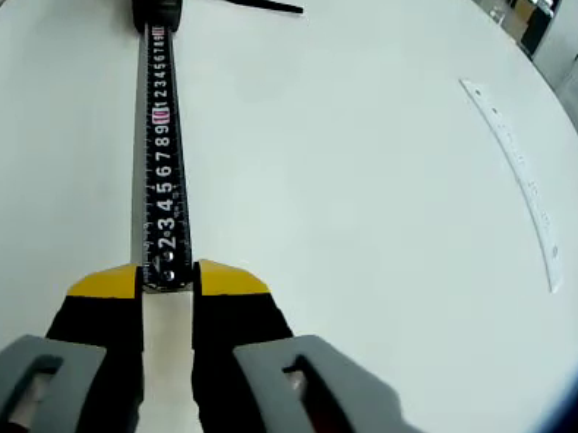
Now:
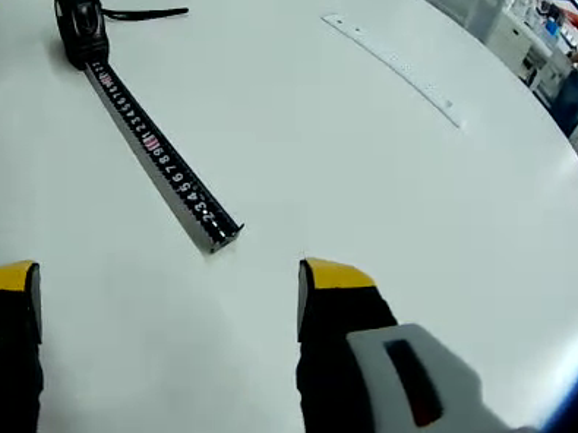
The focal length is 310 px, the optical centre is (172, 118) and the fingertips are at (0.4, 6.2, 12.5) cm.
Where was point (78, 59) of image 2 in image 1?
[140, 17]
